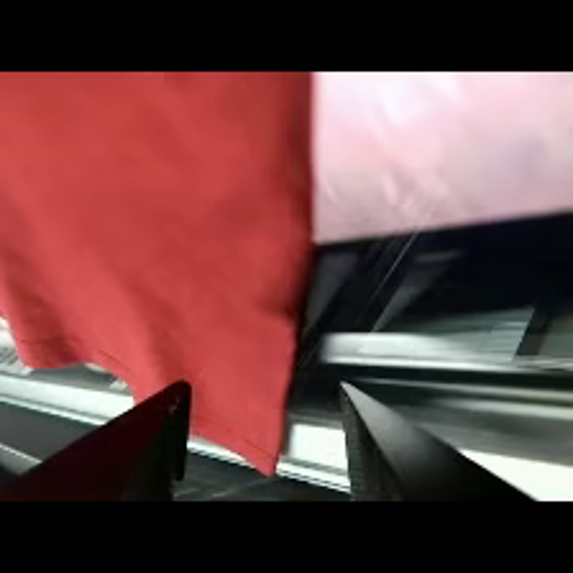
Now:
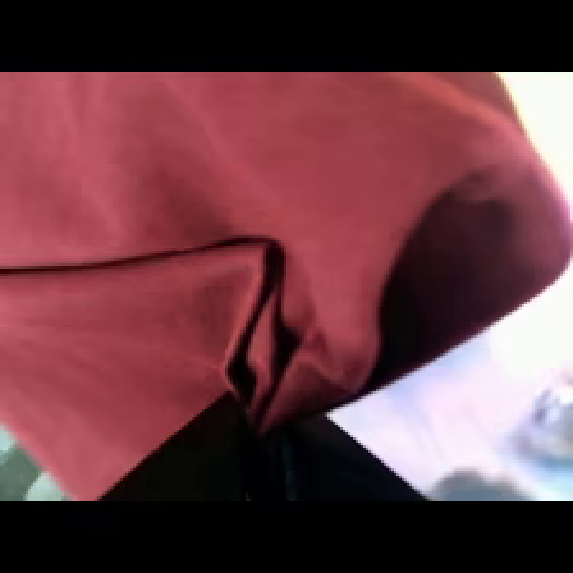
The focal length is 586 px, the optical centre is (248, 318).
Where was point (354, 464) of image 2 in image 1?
on the gripper
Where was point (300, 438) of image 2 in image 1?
on the gripper
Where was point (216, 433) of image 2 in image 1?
on the gripper
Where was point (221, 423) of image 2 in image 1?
on the gripper
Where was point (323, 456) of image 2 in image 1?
on the gripper
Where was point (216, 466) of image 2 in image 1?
on the gripper
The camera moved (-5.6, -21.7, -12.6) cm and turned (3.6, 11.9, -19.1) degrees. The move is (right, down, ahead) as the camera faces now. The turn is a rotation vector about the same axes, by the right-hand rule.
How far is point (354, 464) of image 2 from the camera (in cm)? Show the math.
In image 1: it moves with the camera, so can't triangulate
Depth ≈ 11.1 cm
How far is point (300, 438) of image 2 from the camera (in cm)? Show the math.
In image 1: it moves with the camera, so can't triangulate
Depth ≈ 12.4 cm
